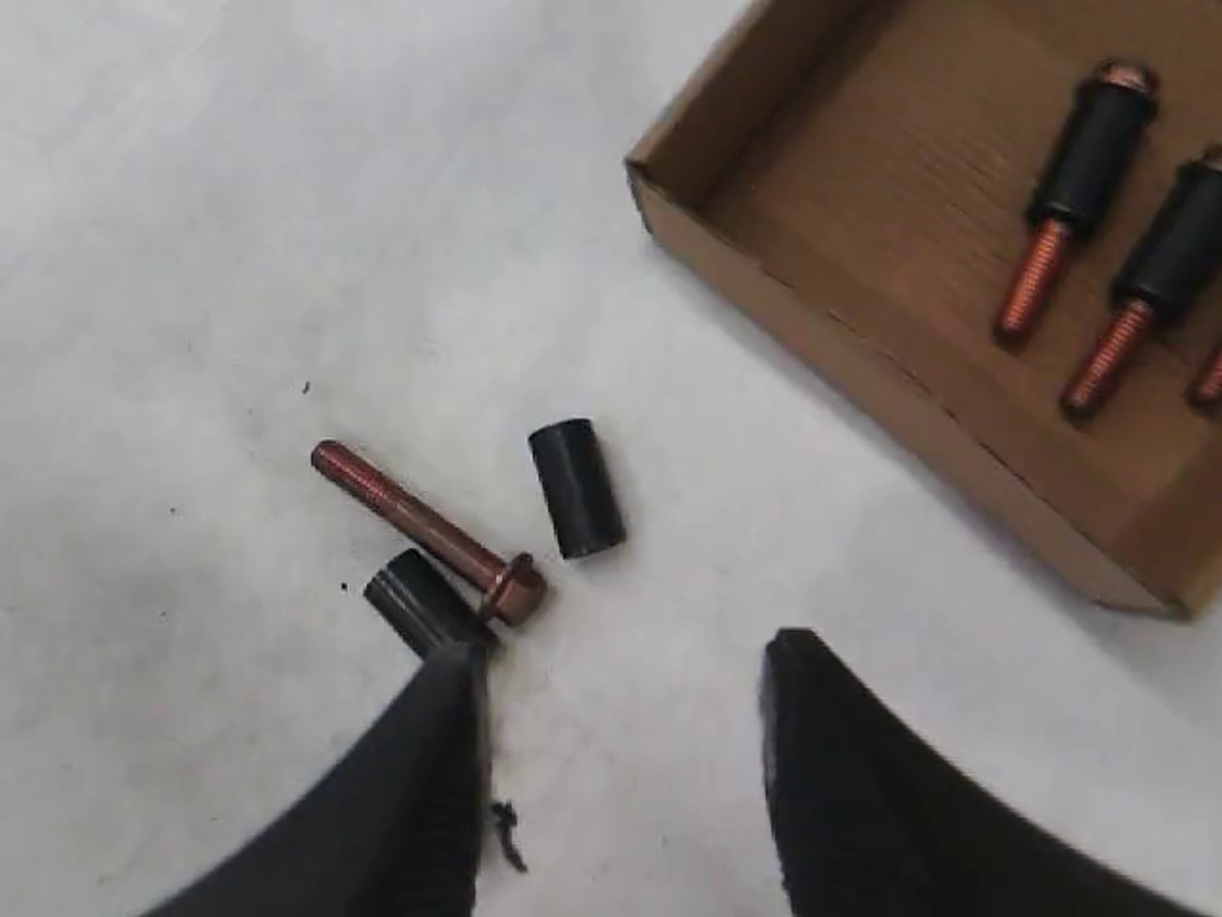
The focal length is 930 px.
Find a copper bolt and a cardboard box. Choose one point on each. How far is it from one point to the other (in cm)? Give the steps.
Copper bolt: at (510, 583), depth ~ 26.0 cm
Cardboard box: at (842, 167), depth ~ 27.7 cm
Difference in the image plane ~ 15.4 cm
Depth difference = 27.7 - 26.0 = 1.7 cm
Distance = sqrt(difference in the image plane**2 + depth difference**2) = sqrt(15.4**2 + 1.7**2) = 15.5 cm
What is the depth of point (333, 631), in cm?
28.4
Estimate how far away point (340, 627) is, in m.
0.283
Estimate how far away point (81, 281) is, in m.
0.317
